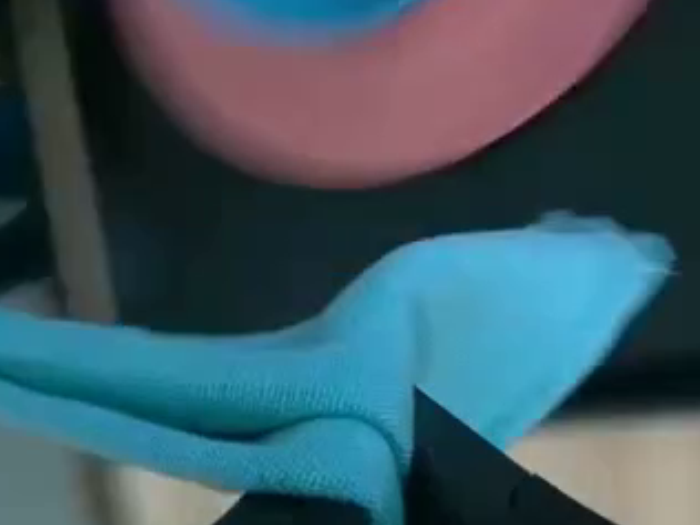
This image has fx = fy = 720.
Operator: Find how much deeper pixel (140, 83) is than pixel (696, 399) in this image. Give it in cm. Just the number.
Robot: 8.4
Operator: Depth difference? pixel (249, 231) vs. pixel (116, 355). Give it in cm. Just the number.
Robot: 26.1
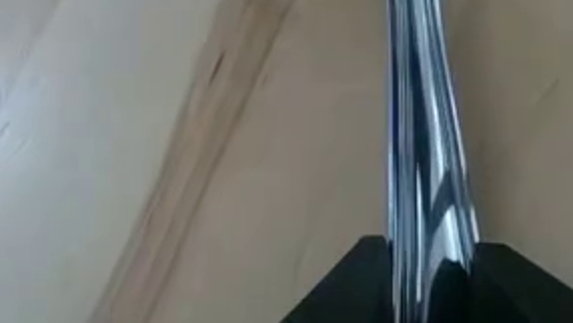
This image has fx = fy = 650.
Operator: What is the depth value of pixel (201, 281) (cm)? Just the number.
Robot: 7.5
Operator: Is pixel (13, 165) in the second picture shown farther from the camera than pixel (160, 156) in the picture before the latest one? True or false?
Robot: false
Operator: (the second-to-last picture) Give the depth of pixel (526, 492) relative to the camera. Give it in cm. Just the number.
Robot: 7.1
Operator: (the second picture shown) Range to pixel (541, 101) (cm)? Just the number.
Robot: 6.6
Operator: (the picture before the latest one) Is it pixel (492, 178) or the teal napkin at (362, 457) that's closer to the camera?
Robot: teal napkin at (362, 457)
